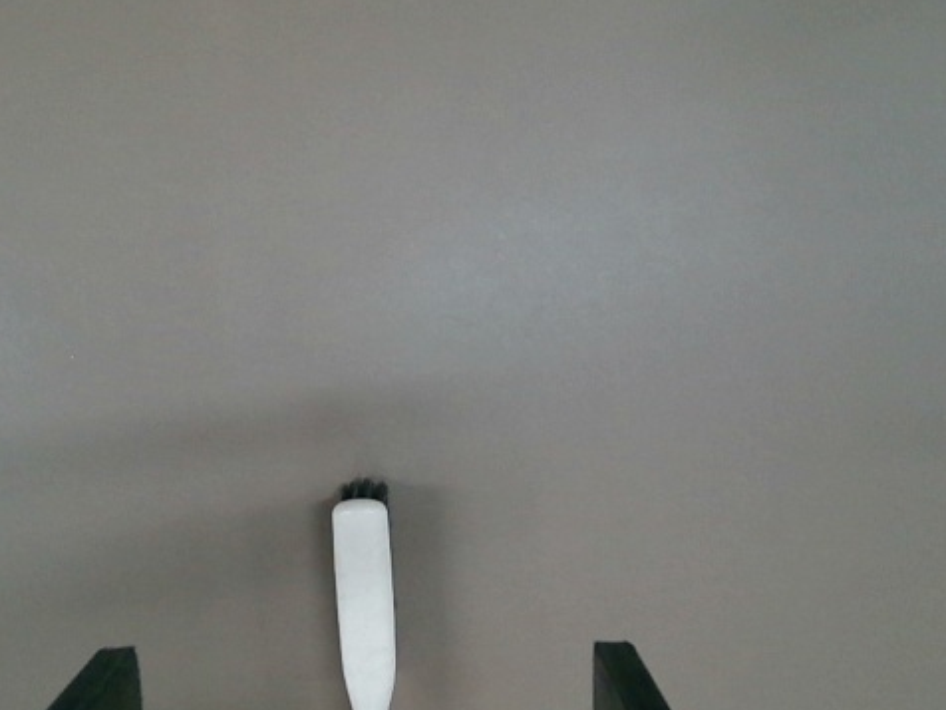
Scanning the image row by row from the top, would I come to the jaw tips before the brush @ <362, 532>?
no

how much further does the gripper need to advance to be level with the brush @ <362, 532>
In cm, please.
35.0

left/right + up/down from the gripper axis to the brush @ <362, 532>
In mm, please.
left by 24 / down by 86

